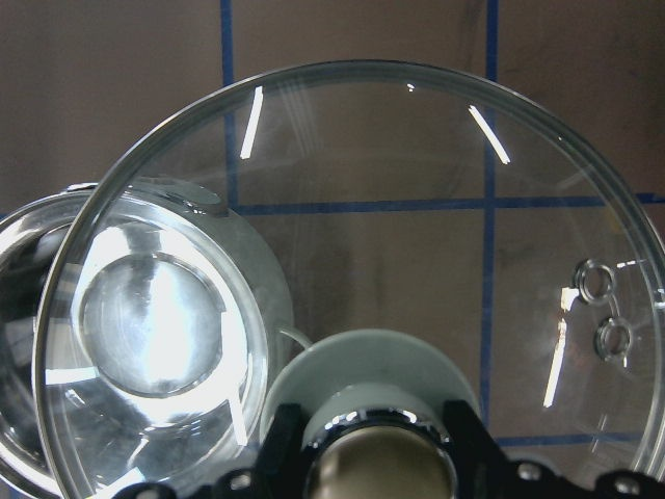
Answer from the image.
Which is farther away in this picture, the spot at (460, 347) or the spot at (404, 403)? Answer: The spot at (460, 347)
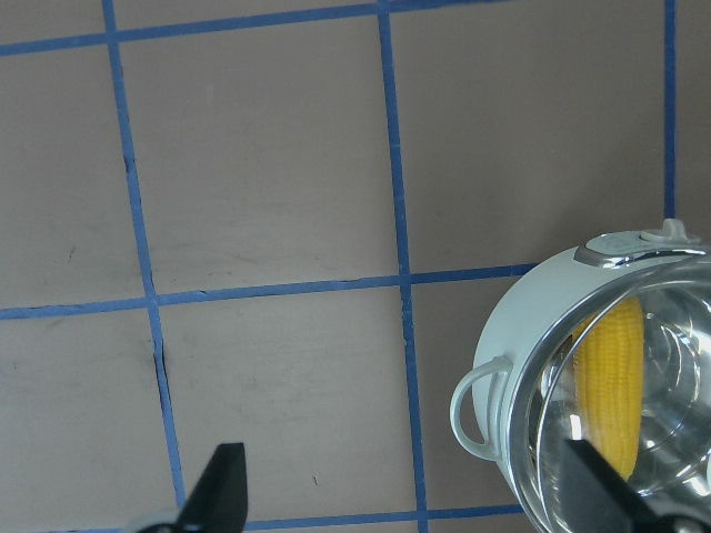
Which is farther away in this picture, the spot at (630, 402) or the spot at (151, 513)? Answer: The spot at (151, 513)
